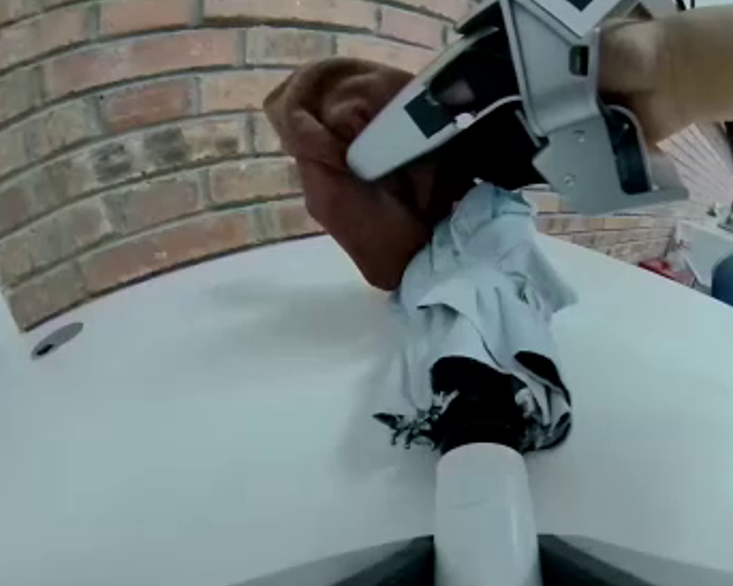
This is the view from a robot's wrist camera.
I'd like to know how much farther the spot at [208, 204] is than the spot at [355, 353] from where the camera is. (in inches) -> around 8.8 inches
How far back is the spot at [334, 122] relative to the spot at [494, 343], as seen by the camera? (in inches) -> around 3.5 inches
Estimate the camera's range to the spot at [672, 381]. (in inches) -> around 6.1 inches
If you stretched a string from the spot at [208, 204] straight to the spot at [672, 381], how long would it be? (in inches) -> around 21.5 inches
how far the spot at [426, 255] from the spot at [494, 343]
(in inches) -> around 4.1 inches
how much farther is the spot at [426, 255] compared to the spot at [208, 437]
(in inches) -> around 1.4 inches
